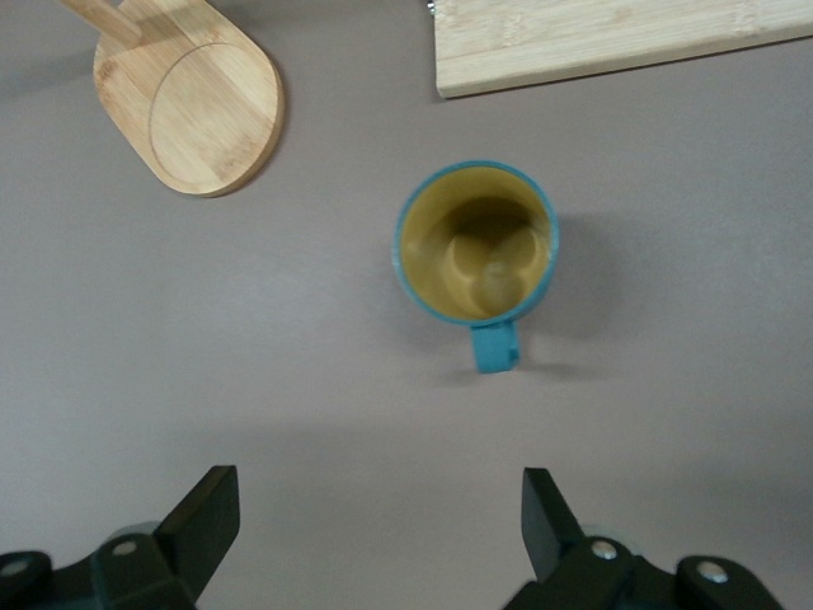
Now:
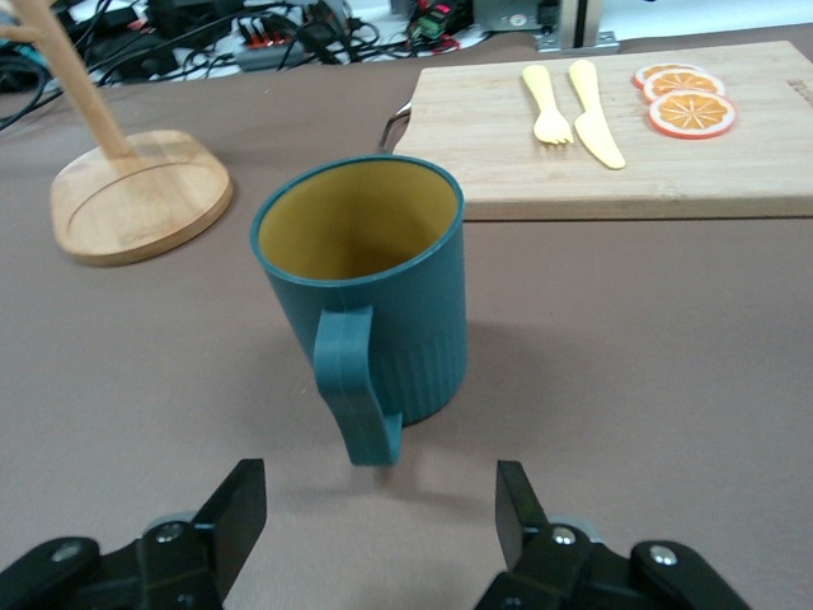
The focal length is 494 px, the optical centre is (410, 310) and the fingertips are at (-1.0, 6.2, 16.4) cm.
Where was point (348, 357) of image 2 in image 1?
[497, 356]
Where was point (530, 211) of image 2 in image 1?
[595, 69]
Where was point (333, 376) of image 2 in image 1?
[488, 363]
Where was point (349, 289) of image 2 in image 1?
[491, 320]
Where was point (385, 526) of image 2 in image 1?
[515, 389]
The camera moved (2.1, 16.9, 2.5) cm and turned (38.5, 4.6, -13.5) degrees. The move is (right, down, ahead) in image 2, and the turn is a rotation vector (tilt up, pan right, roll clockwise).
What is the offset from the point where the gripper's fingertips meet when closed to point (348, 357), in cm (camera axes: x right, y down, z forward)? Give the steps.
Match in image 1: (497, 356)
Lens distortion: small
With the camera's turn undone = (497, 356) rotated by (-38.5, -4.6, 13.5) degrees = (413, 803)
Disparity in y = 803 - 357 = 446 px
Pixels from centre = 803 - 310 = 493 px
Depth = (focal length * move down - pixels from centre * move ahead) / disparity = (494 * 16.9 - 493 * 2.5) / 446 = (8348.6 - 1232.5) / 446 = 7116.1 / 446 = 16.0 cm
Right of the camera = (x - centre x) * depth / focal length = (348 - 410) * 16.0 / 494 = -2.0 cm
Down from the camera = (y - centre y) * depth / focal length = (357 - 310) * 16.0 / 494 = 1.5 cm
From the fingertips = (right, down, depth) - fingertips = (-2.0, 1.5, 16.0) - (-1.0, 6.2, 16.4) = (-1.0, -4.7, -0.4) cm
Between the fingers? no
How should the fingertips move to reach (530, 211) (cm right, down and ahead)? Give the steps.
Match in image 1: (595, 69)
Lens distortion: small
With the camera's turn undone = (595, 69) rotated by (-38.5, -4.6, 13.5) degrees = (550, 459)
Disparity in y = 459 - 211 = 248 px
Pixels from centre = 459 - 310 = 149 px
Depth = (focal length * move down - pixels from centre * move ahead) / disparity = (494 * 16.9 - 149 * 2.5) / 248 = (8348.6 - 372.5) / 248 = 7976.1 / 248 = 32.2 cm
Right of the camera = (x - centre x) * depth / focal length = (530 - 410) * 32.2 / 494 = 7.8 cm
Down from the camera = (y - centre y) * depth / focal length = (211 - 310) * 32.2 / 494 = -6.5 cm
From the fingertips = (right, down, depth) - fingertips = (7.8, -6.5, 32.2) - (-1.0, 6.2, 16.4) = (8.8, -12.7, 15.8) cm
Between the fingers? no
